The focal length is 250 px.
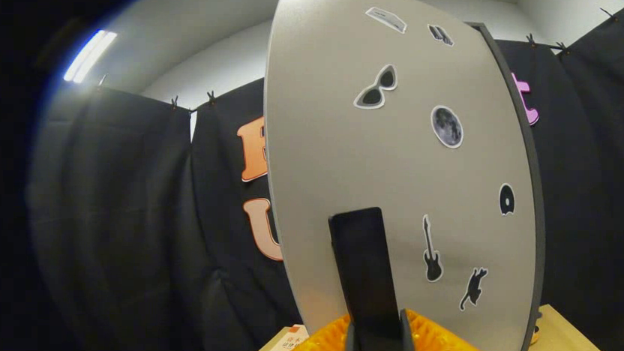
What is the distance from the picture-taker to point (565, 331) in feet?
0.667

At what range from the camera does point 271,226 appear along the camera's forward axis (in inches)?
32.82

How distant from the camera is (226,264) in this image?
87.7cm

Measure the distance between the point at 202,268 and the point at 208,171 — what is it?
44.0cm

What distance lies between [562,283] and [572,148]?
0.581 metres

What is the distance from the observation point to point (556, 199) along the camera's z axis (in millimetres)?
524

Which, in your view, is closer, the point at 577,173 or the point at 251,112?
the point at 577,173

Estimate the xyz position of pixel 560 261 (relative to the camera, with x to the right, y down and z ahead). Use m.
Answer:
(0.836, 0.315, 0.463)

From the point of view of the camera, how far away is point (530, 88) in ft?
2.035

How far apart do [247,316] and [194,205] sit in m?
0.557

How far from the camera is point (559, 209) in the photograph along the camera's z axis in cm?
50.8

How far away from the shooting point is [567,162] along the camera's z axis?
502 millimetres

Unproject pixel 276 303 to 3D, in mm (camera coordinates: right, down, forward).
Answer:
(-163, 526, 797)

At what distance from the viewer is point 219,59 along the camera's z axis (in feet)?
4.021

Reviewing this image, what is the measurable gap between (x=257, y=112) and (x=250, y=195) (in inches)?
14.22

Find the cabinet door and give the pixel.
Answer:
(403, 177)

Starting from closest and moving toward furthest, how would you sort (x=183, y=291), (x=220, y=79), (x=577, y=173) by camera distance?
1. (x=577, y=173)
2. (x=183, y=291)
3. (x=220, y=79)

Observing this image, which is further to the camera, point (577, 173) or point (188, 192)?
point (188, 192)
